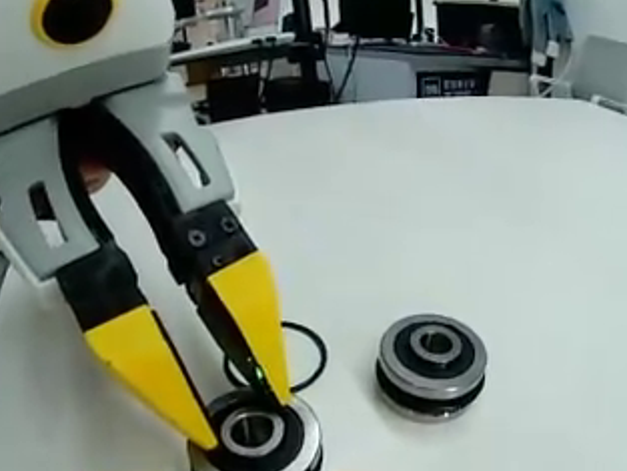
<question>What depth would a depth sensor at the camera report for pixel 235,141, in millimeters? Tell me briefly.</question>
<answer>499 mm or so.</answer>
<question>What depth would a depth sensor at the camera report for pixel 365,155, in millimeters? Tell me briefly.</question>
<answer>427 mm or so.</answer>
<question>What depth would a depth sensor at the camera report for the wheel at 255,449, in millimeters? Tell me briefly.</question>
<answer>111 mm or so.</answer>
<question>What depth would a depth sensor at the camera report for pixel 195,451, in millimeters? Tell me briefly.</question>
<answer>113 mm or so.</answer>
<question>What depth would a depth sensor at the camera report for pixel 451,363, in millimeters? Tell me briefly.</question>
<answer>144 mm or so.</answer>
<question>What depth would a depth sensor at the camera report for pixel 519,61, in millimeters? Tell me briefly.</question>
<answer>2136 mm or so.</answer>
<question>Checking: how far is the wheel at 255,449 from pixel 365,155, in millimeters? Tell me briefly.</question>
<answer>About 354 mm, straight-line.</answer>
<question>Guess how far pixel 165,113 is from the lens. I need it in millimeters. Tell me briefly.</question>
<answer>Roughly 148 mm.</answer>
